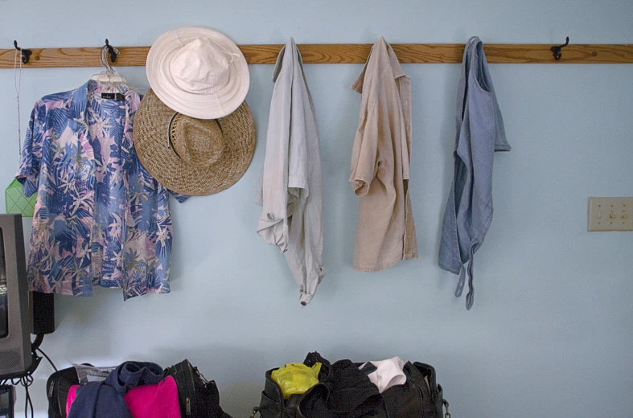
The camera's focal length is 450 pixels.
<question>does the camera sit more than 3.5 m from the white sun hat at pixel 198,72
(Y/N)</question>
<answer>N</answer>
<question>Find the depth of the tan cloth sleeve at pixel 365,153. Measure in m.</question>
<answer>1.44</answer>
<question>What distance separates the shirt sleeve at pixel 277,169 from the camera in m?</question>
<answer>1.45</answer>
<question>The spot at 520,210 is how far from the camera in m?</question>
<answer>1.70</answer>
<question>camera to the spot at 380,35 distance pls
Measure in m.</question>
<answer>1.62</answer>
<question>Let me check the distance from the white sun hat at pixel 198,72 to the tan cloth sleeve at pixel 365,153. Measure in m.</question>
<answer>0.59</answer>
